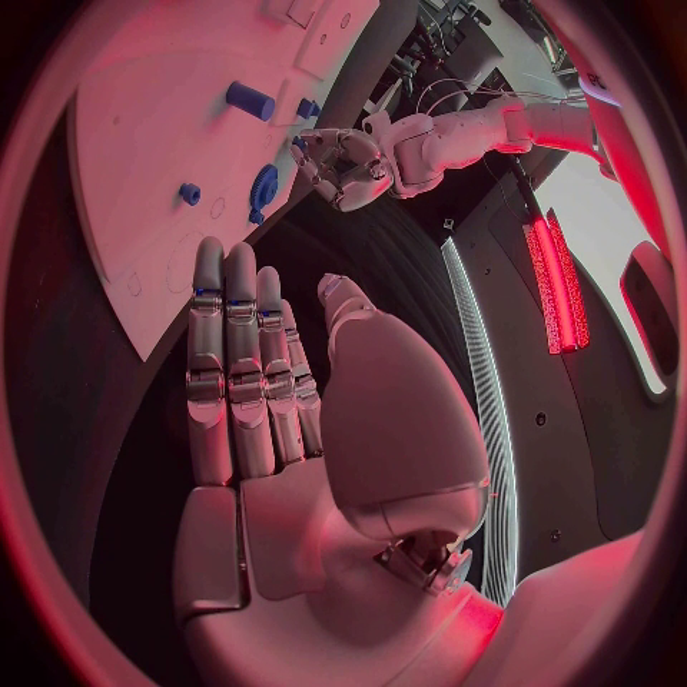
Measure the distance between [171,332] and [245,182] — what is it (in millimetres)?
195

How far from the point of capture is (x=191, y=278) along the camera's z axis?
196 mm

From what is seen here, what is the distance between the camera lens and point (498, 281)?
165.5 centimetres

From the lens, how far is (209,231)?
18.7 centimetres

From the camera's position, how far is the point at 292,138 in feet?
0.792

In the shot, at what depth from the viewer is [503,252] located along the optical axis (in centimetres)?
164.6

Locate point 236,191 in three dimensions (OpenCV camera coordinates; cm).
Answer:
(-12.9, -15.5, 19.6)

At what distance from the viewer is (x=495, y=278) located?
1699 mm

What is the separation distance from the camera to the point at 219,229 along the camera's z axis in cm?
20.8

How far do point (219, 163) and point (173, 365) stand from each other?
0.248 m

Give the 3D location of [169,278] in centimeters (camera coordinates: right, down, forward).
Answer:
(-17.8, -5.5, 15.2)

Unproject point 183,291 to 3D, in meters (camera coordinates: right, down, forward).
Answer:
(-0.192, -0.052, 0.191)

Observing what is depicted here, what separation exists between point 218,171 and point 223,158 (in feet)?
0.039

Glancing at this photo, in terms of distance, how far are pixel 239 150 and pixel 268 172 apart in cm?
8.1

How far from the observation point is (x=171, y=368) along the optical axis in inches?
9.34

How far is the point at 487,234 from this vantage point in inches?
76.22
